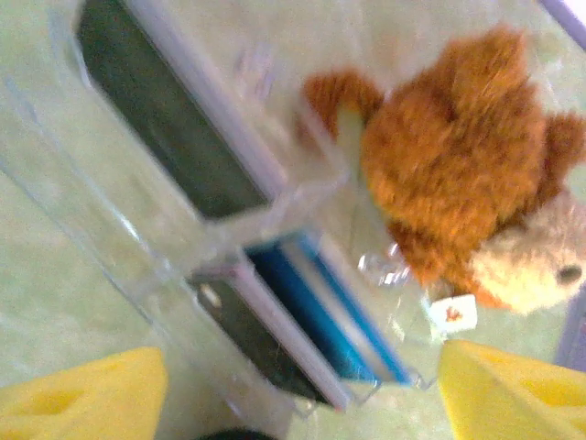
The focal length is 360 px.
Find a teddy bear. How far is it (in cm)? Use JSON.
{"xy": [467, 162], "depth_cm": 18.2}
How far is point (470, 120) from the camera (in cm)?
17.7
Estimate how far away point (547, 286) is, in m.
0.203
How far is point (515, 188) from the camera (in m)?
0.191
